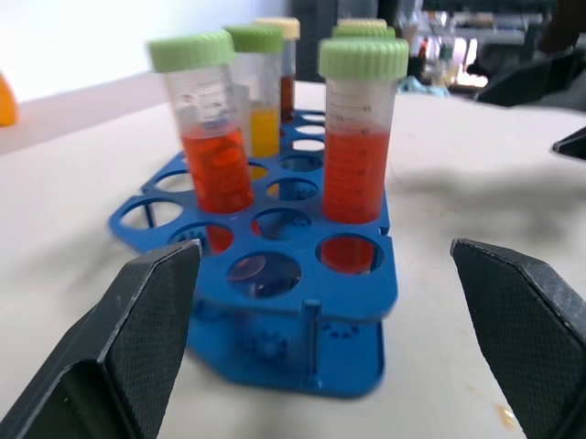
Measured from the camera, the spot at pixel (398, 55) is 5.3in away.
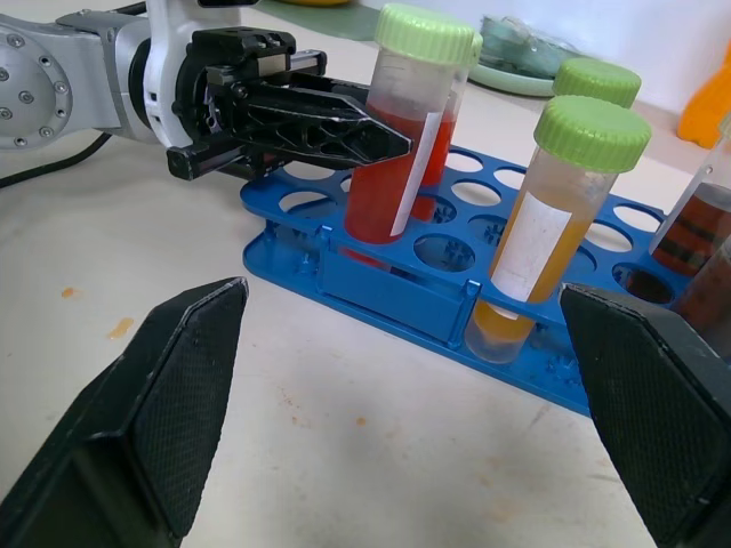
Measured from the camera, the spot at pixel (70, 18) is 8.4in away.
